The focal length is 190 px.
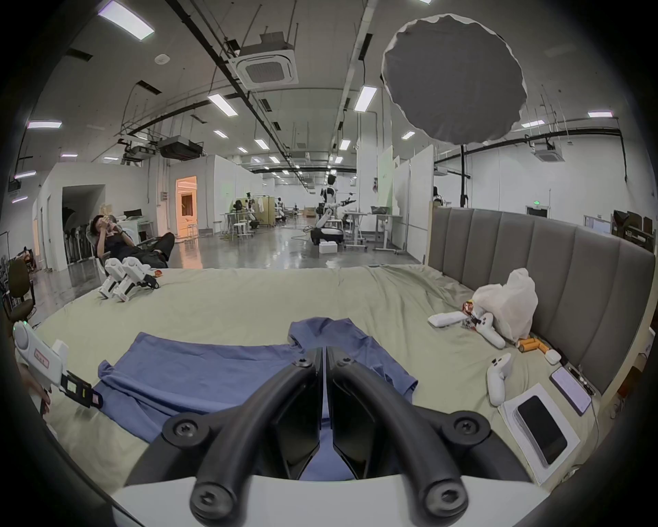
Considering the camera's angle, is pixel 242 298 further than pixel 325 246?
No

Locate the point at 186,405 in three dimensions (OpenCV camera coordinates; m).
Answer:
(-0.255, 0.253, 0.224)

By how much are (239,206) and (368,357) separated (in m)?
6.400

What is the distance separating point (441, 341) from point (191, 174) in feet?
26.876

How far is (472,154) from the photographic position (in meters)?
5.630

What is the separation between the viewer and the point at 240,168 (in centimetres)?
661.5

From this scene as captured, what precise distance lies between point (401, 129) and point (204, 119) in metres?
7.099

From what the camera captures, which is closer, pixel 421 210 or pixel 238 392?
pixel 238 392

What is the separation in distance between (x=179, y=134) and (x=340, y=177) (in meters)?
6.269

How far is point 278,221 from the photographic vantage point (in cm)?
699.5

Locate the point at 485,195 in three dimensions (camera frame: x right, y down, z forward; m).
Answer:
(5.851, -2.562, 5.483)

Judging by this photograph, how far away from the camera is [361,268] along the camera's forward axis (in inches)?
40.54

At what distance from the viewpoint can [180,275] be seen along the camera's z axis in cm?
86.6

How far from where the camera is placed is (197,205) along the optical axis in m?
5.847

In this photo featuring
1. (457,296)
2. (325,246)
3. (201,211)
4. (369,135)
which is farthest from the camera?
(201,211)

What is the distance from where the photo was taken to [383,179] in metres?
3.865

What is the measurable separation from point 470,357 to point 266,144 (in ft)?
27.070

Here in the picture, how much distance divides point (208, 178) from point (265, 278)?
695.5cm

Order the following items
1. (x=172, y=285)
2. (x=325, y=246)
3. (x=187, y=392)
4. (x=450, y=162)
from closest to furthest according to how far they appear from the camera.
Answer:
(x=187, y=392)
(x=172, y=285)
(x=325, y=246)
(x=450, y=162)

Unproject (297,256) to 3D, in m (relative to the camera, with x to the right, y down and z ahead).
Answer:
(-0.574, -0.142, 3.440)

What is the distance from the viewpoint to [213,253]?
3791mm

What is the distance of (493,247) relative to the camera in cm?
56.5
